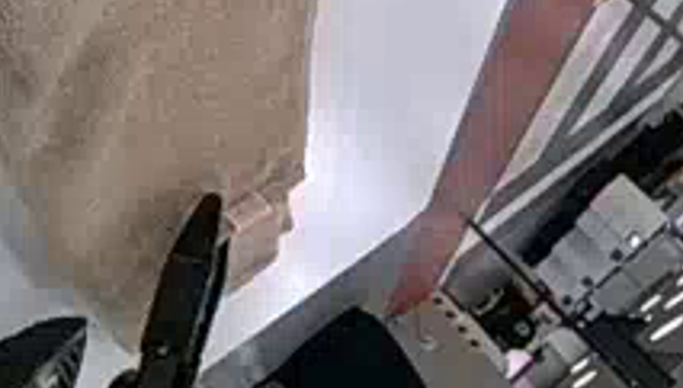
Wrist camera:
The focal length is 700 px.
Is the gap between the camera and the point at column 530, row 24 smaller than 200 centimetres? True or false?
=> False.
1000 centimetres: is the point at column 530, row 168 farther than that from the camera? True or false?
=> False.
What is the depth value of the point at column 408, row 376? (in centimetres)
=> Roughly 474.6 centimetres from the viewpoint.
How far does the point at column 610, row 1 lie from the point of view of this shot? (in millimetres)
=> I'd say 3688 millimetres.
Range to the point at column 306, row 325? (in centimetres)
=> 460.1 centimetres, roughly.
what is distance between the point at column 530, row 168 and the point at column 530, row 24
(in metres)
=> Somewhere around 2.566 metres.
